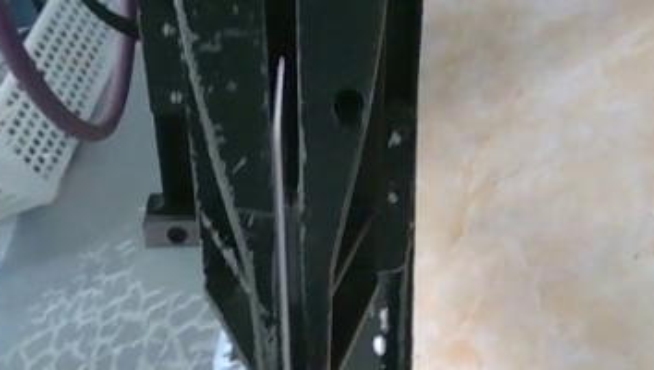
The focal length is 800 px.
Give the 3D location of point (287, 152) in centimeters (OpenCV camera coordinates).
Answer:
(-0.9, -0.7, 18.8)

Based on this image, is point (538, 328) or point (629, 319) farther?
point (538, 328)

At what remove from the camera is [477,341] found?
389 mm

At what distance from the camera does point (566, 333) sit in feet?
1.181

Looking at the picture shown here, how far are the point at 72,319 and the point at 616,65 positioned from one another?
446 millimetres

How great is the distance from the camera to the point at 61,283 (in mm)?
686

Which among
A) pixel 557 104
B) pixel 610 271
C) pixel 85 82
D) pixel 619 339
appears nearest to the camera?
pixel 619 339

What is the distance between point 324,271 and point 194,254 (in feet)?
1.366

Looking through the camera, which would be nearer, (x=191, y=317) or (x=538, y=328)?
(x=538, y=328)

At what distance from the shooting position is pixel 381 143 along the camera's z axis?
22.0 cm

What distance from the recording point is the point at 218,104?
18.5 centimetres

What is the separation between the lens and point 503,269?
405mm

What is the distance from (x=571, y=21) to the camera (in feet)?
1.579

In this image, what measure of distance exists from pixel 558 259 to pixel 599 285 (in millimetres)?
28

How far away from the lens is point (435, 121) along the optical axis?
508 mm

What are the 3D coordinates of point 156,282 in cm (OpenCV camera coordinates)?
(-12.8, 7.3, 59.1)

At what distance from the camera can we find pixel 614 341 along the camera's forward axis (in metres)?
0.343

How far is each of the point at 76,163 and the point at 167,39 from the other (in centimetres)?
64.4

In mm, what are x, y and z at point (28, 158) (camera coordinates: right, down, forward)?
(-287, -25, 771)

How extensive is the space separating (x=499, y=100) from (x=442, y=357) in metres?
0.165

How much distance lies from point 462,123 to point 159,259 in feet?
0.844

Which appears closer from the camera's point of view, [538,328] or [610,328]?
[610,328]

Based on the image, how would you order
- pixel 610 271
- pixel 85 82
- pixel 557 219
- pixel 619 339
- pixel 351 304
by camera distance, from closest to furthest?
pixel 351 304 → pixel 619 339 → pixel 610 271 → pixel 557 219 → pixel 85 82
